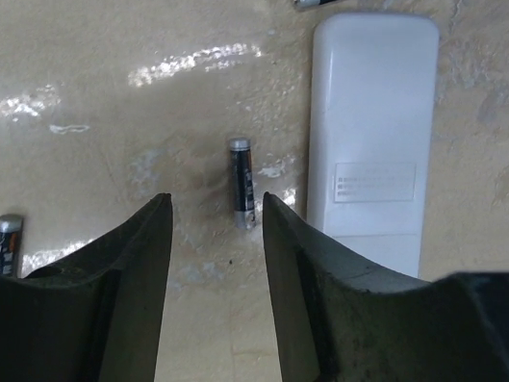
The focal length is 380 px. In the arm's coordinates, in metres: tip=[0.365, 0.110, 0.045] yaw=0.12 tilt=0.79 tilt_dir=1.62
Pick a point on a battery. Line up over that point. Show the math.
Battery: at (239, 145)
Where the gripper would land: (212, 188)
Gap right in the picture ≈ 0.012 m
Gap up in the picture ≈ 0.021 m
Picture right, in the arm's axes = (cos(yaw), sin(yaw)) = (cos(0.12), sin(0.12)) = (0.993, 0.120)
Picture up, in the arm's axes = (-sin(yaw), cos(yaw)) = (-0.120, 0.993)
Move = gap right × picture right + gap up × picture up = 0.012 × (0.993, 0.120) + 0.021 × (-0.120, 0.993) = (0.009, 0.022) m
Target = tip + move = (0.365, 0.110) + (0.009, 0.022) = (0.374, 0.132) m
Length of the move = √(0.009² + 0.022²) = 0.024 m
Lined up before moving (within 0.02 m)? 0.024 ≥ 0.02, so no
